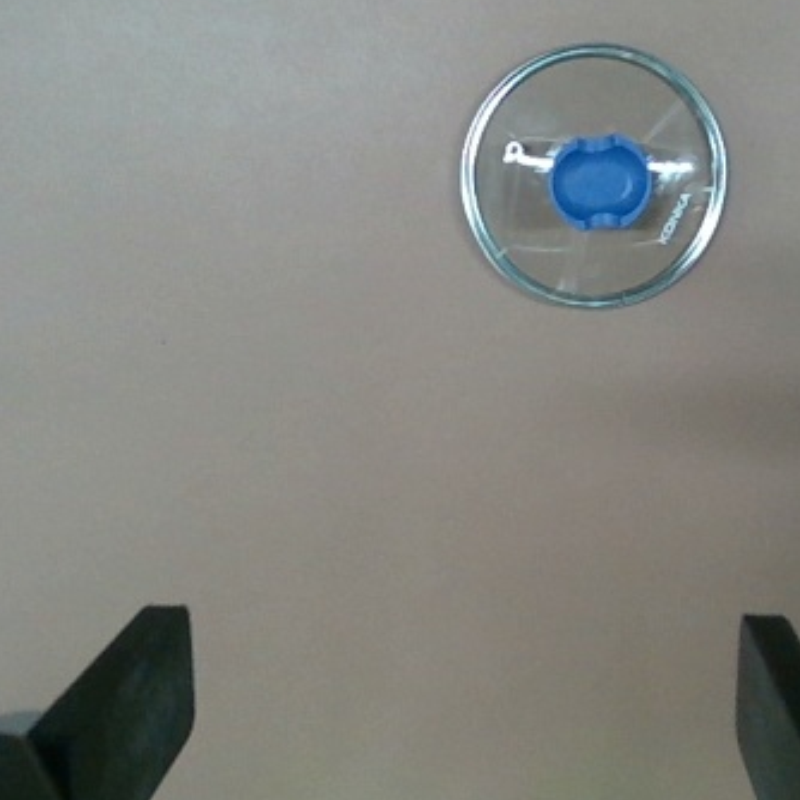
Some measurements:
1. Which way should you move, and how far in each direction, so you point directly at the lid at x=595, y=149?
Right by 5cm, then up by 13cm.
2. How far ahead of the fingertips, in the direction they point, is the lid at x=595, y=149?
Approximately 40cm.
